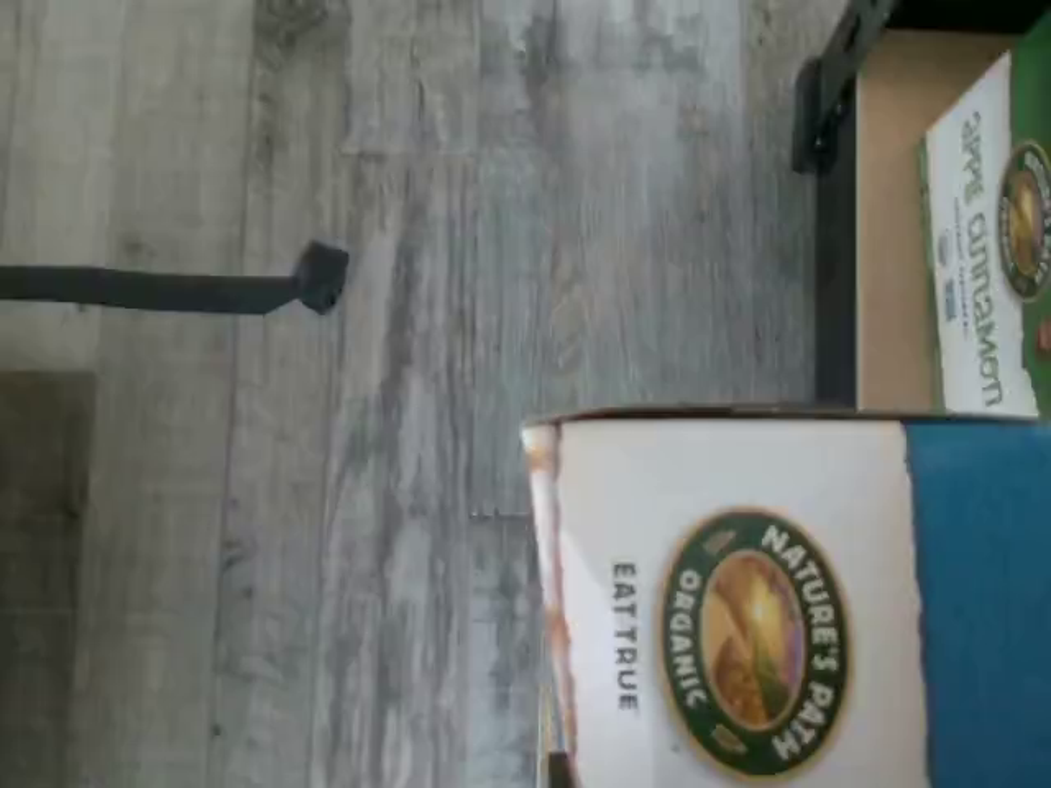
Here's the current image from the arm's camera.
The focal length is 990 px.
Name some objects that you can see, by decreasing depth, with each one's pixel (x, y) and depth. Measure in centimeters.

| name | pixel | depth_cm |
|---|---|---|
| black shelf | [825, 112] | 43.5 |
| green and white box | [986, 163] | 33.7 |

